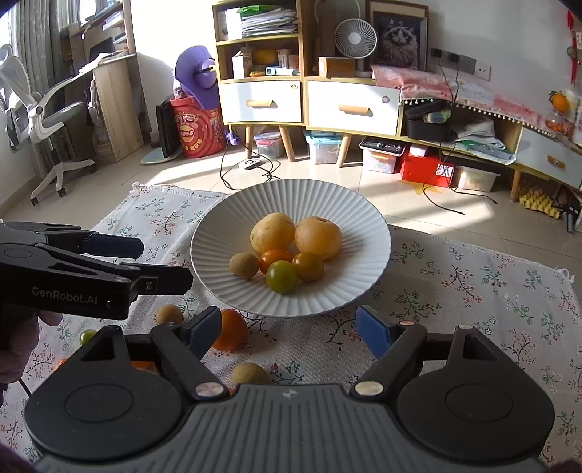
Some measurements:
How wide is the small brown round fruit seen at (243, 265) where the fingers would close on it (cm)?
2.8cm
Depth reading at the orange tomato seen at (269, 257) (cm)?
26.0cm
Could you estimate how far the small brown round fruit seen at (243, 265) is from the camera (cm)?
25.1cm
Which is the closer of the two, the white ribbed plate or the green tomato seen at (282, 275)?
the green tomato
